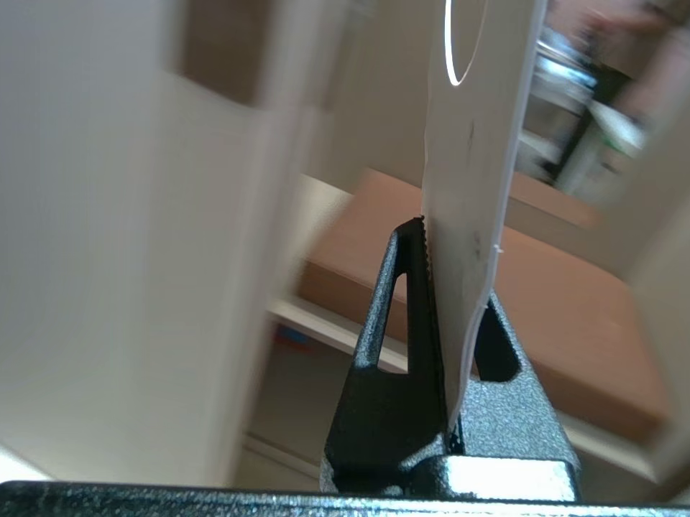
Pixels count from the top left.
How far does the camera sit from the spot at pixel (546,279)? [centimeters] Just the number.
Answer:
95.3
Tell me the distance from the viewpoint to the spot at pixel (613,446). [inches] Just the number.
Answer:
29.5
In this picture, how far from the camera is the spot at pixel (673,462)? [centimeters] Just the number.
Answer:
70.2
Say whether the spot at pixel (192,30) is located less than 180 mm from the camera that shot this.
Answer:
No.
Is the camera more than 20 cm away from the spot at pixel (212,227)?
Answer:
Yes.
